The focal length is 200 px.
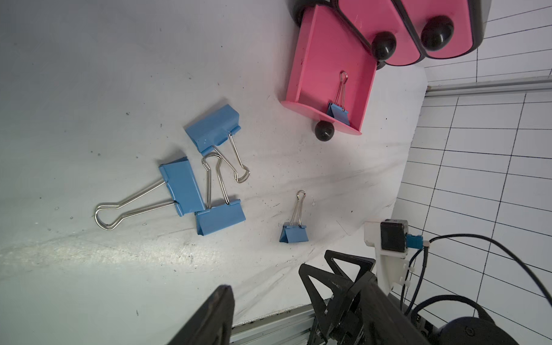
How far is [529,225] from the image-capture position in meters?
0.510

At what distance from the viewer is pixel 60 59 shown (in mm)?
150

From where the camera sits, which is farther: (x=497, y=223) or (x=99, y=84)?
(x=497, y=223)

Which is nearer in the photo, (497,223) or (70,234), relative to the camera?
(70,234)

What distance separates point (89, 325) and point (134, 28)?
0.236 m

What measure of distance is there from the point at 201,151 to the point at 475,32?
0.335 m

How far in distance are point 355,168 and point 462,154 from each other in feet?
1.630

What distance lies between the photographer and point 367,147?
49.0cm

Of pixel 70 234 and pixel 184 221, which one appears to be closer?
pixel 70 234

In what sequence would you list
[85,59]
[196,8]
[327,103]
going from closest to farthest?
[85,59], [196,8], [327,103]

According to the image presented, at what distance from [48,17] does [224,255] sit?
242 mm

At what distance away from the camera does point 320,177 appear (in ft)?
1.237

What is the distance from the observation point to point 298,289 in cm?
39.3

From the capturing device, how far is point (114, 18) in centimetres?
16.4

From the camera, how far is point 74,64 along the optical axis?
15.5cm

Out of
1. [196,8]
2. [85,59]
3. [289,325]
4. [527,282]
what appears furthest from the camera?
[527,282]

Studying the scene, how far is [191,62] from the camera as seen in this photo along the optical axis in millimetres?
202

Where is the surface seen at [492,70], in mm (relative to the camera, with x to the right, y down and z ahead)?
(678, -299, 595)

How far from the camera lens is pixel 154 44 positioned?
18.1 cm

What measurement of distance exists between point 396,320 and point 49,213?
22.5 centimetres

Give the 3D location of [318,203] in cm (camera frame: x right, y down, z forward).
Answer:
(8.4, 5.7, 38.8)

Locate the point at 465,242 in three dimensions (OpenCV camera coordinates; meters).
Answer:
(0.602, 0.207, 0.601)

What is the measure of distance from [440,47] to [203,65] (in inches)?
10.57
